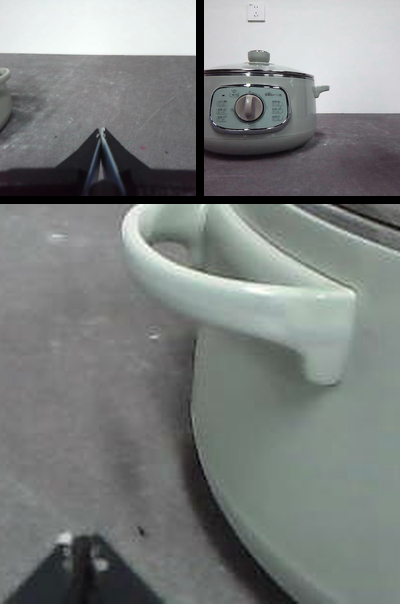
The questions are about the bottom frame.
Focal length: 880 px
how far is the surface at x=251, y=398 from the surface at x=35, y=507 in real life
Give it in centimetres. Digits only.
11
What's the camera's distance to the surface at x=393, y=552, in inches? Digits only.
9
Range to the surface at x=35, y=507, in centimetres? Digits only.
32
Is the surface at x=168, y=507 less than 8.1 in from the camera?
no
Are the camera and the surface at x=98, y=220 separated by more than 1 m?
no
